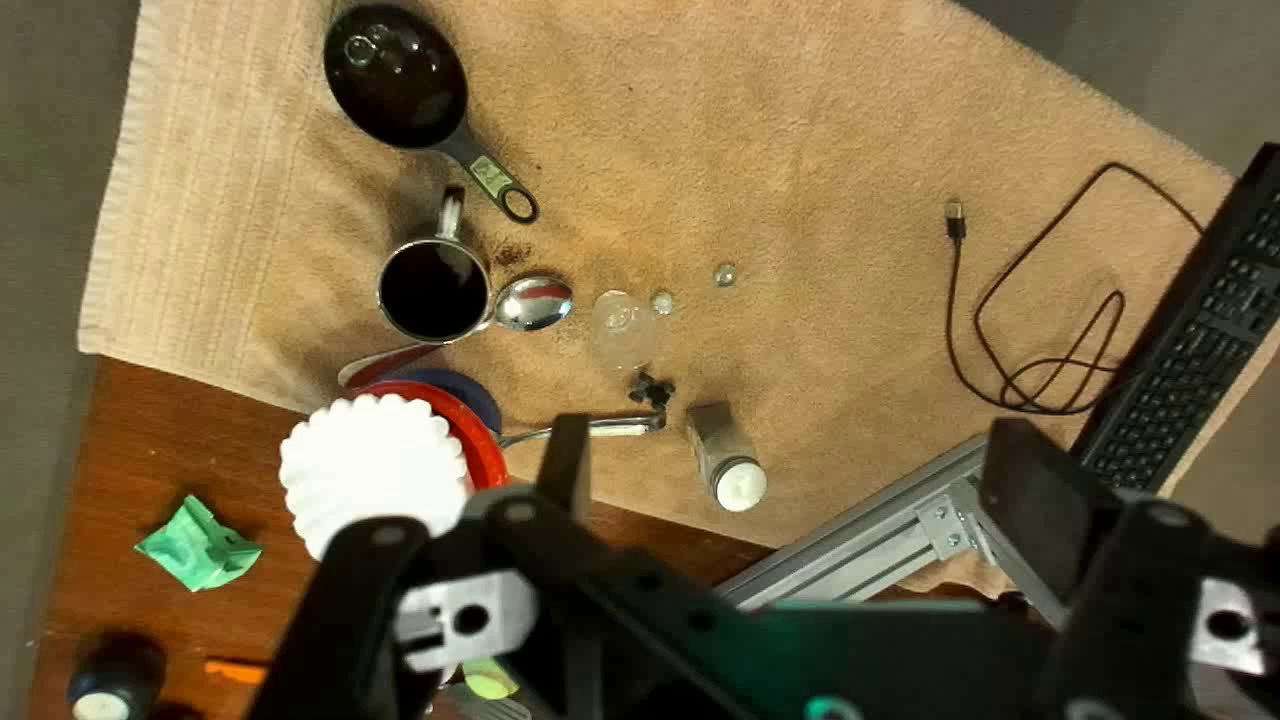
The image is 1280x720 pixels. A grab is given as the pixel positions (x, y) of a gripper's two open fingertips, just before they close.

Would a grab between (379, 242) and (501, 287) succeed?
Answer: Yes

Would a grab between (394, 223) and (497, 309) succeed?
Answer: Yes

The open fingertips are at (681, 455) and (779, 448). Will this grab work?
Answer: Yes

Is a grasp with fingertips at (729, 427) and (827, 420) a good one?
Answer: No

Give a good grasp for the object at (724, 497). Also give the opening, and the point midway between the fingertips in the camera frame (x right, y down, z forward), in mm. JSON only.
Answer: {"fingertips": [[692, 486], [767, 447]], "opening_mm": 68, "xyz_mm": [68, 84, 590]}

